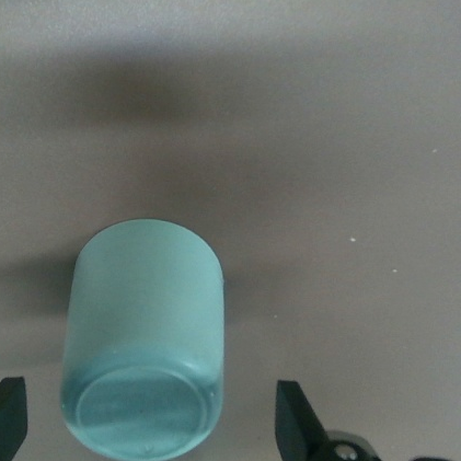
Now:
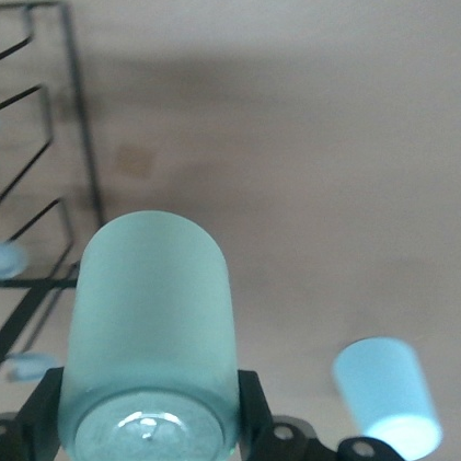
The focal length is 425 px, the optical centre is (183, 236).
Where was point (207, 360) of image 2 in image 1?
moved
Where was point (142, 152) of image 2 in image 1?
out of view
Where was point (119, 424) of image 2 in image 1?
moved
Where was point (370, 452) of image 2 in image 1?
on the gripper
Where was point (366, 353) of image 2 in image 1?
out of view
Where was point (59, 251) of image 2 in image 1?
out of view
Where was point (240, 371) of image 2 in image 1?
on the gripper
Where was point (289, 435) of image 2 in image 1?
on the gripper
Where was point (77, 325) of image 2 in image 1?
moved
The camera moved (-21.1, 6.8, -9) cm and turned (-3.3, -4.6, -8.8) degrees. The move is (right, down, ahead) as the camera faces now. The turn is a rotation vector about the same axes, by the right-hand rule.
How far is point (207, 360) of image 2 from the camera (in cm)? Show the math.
Match in image 1: it moved, so can't triangulate
Depth by eye: about 12.9 cm
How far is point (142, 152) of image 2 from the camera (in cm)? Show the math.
Match in image 1: out of view, so can't triangulate
Depth by eye: about 32.8 cm
